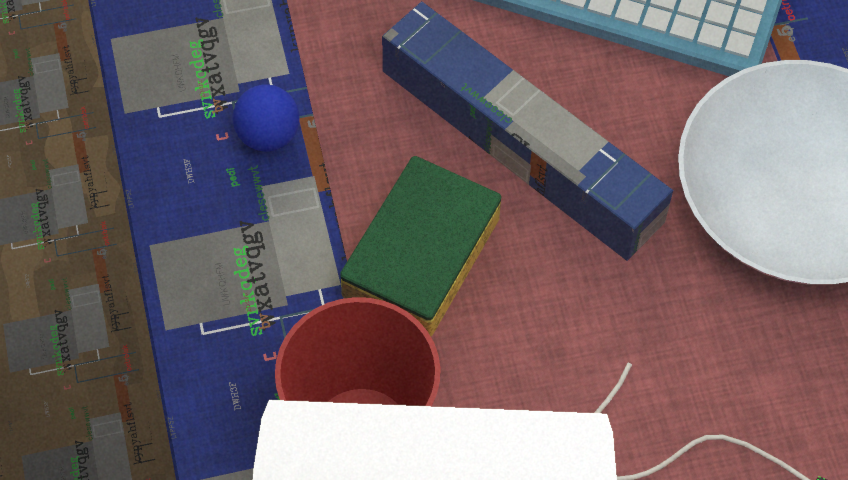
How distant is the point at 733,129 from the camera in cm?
115.3

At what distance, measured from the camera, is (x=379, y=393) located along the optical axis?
107.7 centimetres

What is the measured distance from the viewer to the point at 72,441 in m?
1.986

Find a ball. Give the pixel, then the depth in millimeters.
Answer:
(266, 117), 1130 millimeters

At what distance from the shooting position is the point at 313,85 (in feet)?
3.895

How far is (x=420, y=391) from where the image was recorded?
1029 millimetres

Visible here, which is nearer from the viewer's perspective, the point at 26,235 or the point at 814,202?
the point at 814,202

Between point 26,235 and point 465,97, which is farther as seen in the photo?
point 26,235

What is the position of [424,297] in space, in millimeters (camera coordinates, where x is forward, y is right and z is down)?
(1079, 0, 35)

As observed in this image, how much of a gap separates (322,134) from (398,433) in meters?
0.674

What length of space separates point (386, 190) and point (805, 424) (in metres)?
0.299

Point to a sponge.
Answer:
(422, 242)

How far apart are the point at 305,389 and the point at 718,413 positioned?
0.249 m

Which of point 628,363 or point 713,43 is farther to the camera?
point 713,43

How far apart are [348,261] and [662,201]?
19.6 cm

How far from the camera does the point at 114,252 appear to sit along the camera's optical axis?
210.0 cm

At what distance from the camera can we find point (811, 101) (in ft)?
3.794

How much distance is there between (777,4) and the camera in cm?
120.5

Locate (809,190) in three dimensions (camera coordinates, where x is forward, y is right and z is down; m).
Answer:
(1.147, 0.247, -0.032)
